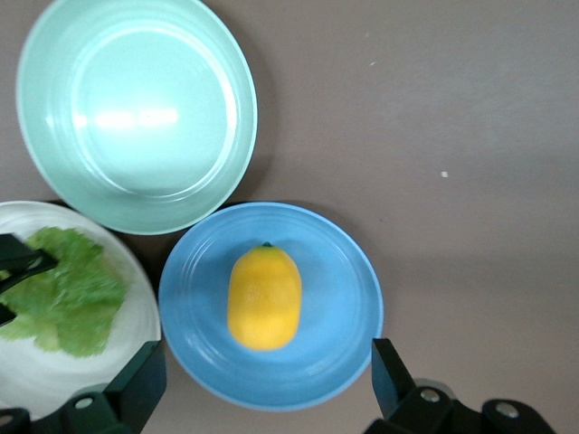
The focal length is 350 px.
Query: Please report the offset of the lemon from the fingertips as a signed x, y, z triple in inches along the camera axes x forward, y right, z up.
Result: (4.2, -0.4, -0.2)
